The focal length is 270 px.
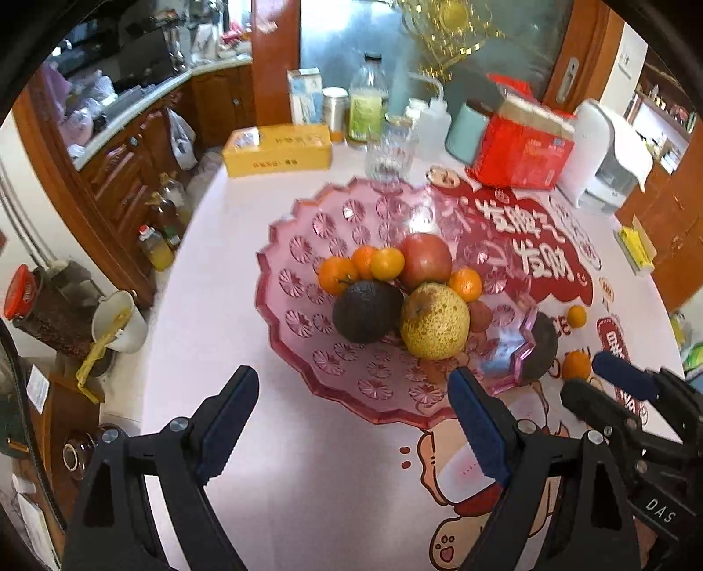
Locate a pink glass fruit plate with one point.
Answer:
(303, 246)

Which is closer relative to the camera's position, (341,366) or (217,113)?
(341,366)

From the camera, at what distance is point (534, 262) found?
0.360 metres

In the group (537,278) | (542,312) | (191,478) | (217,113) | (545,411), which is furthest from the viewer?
(217,113)

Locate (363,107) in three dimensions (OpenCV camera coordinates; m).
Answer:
(0.023, -0.337, 0.391)

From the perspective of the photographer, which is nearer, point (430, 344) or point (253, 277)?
point (430, 344)

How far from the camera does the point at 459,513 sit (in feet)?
0.600

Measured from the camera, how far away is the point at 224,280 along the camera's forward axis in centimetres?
29.7

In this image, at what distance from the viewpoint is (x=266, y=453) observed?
20.7 centimetres

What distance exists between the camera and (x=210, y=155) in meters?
1.638

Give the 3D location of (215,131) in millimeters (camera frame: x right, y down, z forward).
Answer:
(-995, -1233, 1533)

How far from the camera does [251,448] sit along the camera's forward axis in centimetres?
20.8

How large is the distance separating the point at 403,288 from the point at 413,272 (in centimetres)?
2.4

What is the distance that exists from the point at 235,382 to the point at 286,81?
557 mm

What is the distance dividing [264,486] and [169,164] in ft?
5.461

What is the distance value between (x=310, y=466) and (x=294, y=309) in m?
0.143

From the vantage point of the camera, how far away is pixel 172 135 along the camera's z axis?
1.113 meters

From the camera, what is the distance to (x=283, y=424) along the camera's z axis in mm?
223
